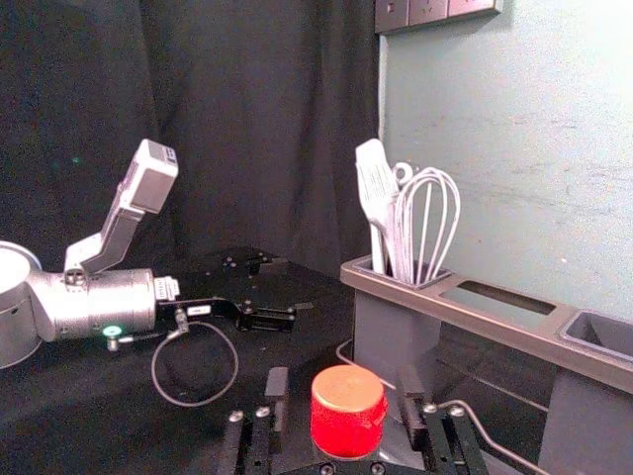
the surface at 617,301 depth beyond the surface at 589,359	47 centimetres
estimated depth of the red cap located at 347,411	14 centimetres
the surface at 199,110 depth value	76 centimetres
the surface at 179,188 camera depth	78 centimetres
distance camera to the surface at 379,183	29 centimetres
larger camera distance the surface at 273,176 or the surface at 406,264	the surface at 273,176
